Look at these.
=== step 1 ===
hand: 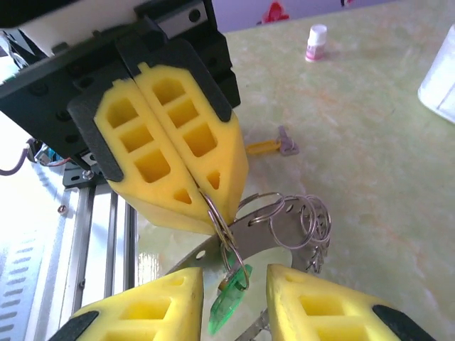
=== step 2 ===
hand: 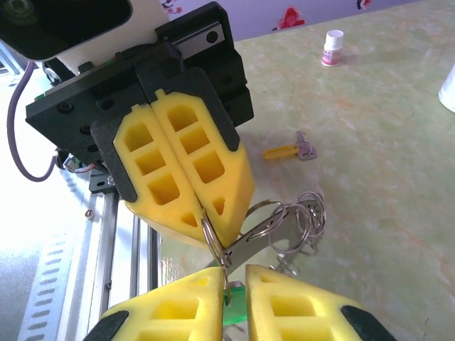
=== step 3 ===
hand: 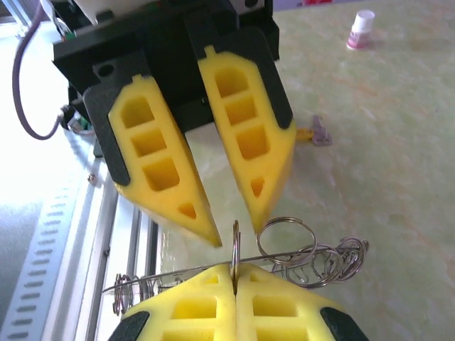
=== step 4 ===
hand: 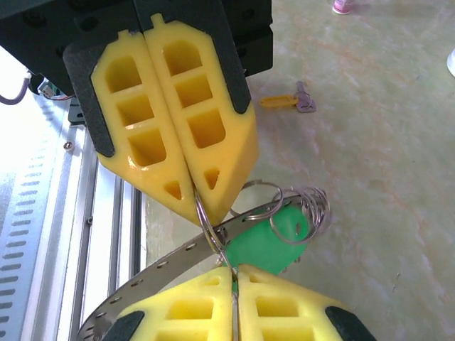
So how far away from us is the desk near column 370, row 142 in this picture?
About 31.5 cm
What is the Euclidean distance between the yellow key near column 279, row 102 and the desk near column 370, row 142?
About 11.6 cm
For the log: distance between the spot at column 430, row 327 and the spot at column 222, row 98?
About 26.8 cm
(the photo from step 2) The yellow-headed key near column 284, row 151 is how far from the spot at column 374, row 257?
About 16.1 cm
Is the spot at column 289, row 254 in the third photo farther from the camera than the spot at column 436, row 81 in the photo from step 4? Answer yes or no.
No
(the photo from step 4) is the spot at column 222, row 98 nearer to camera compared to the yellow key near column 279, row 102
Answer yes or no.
Yes
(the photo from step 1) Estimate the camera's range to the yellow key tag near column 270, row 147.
About 35.5 cm
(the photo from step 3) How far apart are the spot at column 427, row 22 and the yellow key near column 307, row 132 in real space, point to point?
About 34.4 cm
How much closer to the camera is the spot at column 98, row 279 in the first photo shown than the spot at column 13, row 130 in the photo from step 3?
12.5 cm
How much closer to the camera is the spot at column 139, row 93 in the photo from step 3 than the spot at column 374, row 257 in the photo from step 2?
17.0 cm
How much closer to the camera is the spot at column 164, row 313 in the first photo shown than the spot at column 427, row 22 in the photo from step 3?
40.1 cm
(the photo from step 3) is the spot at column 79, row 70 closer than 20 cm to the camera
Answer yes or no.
Yes
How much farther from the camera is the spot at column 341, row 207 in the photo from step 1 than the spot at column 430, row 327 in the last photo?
7.3 cm
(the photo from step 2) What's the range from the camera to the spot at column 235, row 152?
About 10.7 cm
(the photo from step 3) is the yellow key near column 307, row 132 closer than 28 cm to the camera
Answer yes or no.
No
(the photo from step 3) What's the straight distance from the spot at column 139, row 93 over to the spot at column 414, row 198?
About 30.3 cm
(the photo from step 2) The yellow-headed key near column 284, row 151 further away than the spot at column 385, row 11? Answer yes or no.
No
